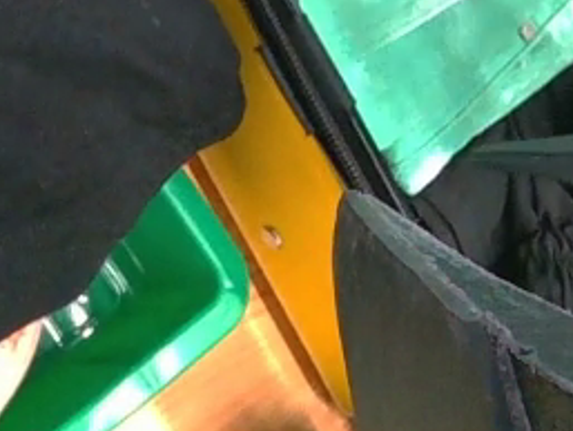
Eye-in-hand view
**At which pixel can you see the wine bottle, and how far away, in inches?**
can't see any wine bottle

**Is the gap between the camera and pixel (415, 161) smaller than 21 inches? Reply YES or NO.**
YES

